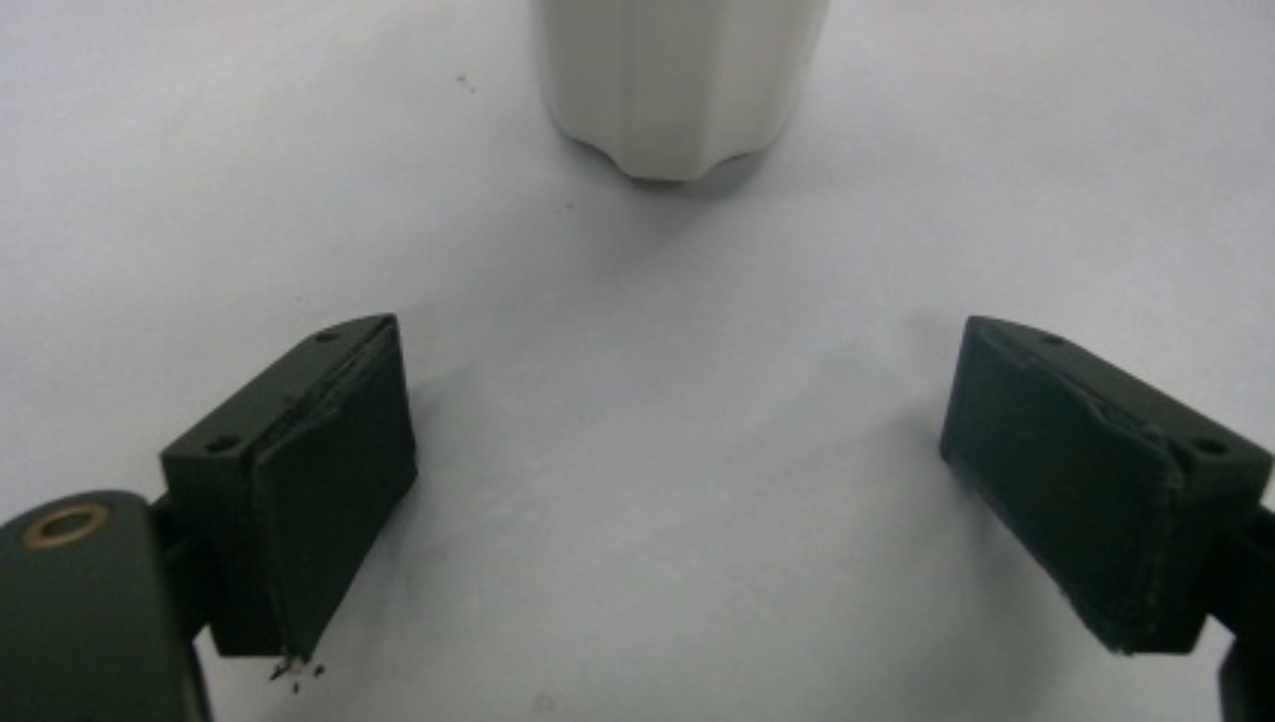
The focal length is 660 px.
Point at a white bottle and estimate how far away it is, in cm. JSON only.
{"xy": [672, 73], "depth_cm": 9.9}
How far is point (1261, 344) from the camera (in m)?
0.11
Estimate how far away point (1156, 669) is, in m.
0.08
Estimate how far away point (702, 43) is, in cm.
9.5
